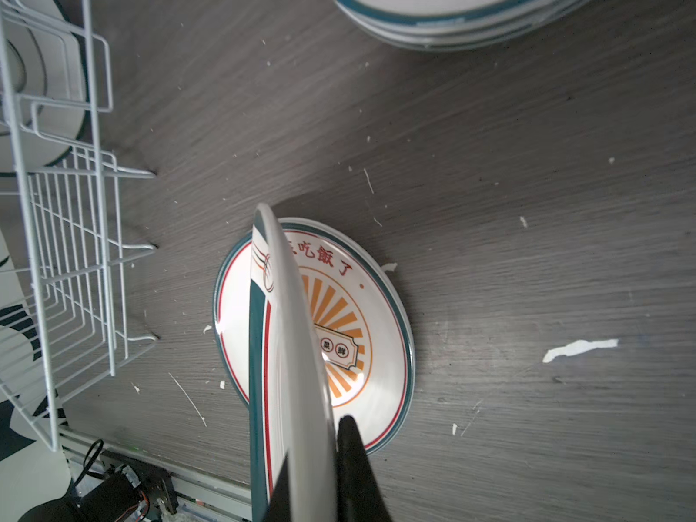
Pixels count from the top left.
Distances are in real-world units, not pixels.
distance the point at (357, 56) and the point at (569, 464)
Roughly is fine.
264 millimetres.

Please compare the point at (353, 465) and the point at (390, 242) and say which is nearer to the camera.
The point at (353, 465).

What is the depth value of the point at (513, 361)? Roughly is fine.
184 millimetres.

Estimate the camera's range to the point at (633, 67). Roughly is fine.
140 millimetres.

Camera distance of the point at (569, 464)? Roughly is fine.
181 millimetres.

What depth does the camera see the point at (199, 109) at? Roughly is fine.
249 millimetres.

Does the gap between the lens and the point at (357, 56) exceed 100 millimetres? True or false?
True.

